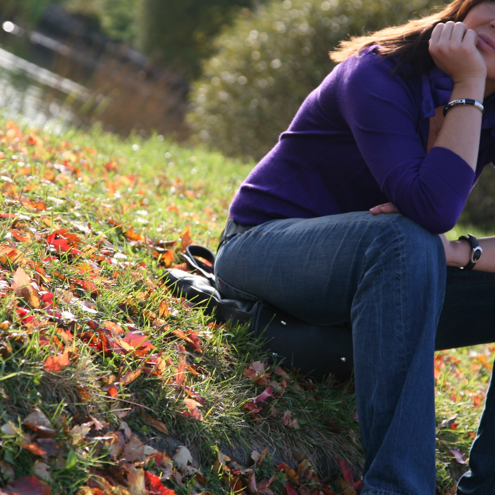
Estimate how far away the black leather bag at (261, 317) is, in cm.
463.2
